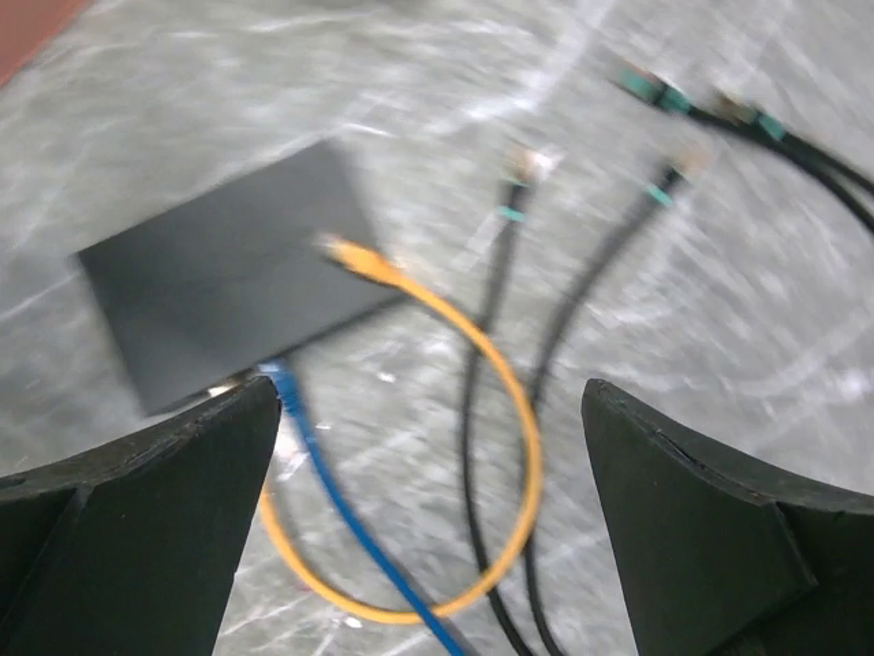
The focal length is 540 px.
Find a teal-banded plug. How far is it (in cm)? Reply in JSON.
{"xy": [647, 88], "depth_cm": 32.6}
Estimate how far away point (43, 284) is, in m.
0.316
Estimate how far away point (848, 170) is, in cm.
32.5
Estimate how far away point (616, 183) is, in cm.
32.8
